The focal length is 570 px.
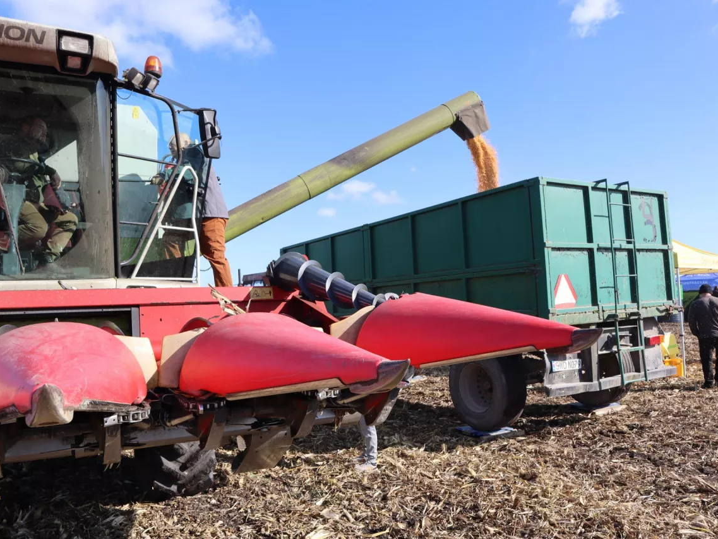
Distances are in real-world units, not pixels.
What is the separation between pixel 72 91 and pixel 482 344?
8.55ft

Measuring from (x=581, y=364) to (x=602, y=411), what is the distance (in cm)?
94

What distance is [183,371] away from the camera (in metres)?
2.18

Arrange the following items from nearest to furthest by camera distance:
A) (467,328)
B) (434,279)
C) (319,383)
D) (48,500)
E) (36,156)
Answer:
1. (319,383)
2. (467,328)
3. (36,156)
4. (48,500)
5. (434,279)

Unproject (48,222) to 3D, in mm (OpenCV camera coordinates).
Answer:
(-1711, -261, 3084)

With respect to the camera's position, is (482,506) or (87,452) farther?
(482,506)

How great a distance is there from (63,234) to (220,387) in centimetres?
171

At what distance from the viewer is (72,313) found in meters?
2.88

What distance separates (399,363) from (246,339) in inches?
22.8

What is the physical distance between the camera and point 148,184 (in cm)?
359

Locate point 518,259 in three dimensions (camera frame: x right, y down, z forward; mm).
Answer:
(1715, -108, 6161)

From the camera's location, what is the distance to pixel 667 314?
274 inches

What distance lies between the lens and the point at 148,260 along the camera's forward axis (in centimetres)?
353

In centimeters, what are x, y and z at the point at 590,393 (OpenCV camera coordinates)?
(269, 145, 670)

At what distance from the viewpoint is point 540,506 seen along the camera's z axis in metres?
3.58

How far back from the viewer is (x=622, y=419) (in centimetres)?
621

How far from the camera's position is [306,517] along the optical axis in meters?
3.46

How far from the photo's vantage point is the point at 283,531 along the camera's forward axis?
3258mm

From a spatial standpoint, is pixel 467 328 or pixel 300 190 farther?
pixel 300 190

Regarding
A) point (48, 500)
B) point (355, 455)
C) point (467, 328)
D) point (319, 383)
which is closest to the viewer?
point (319, 383)

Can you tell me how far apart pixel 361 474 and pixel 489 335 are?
2247mm

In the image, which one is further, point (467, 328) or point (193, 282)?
point (193, 282)

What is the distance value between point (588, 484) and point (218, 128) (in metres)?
3.53
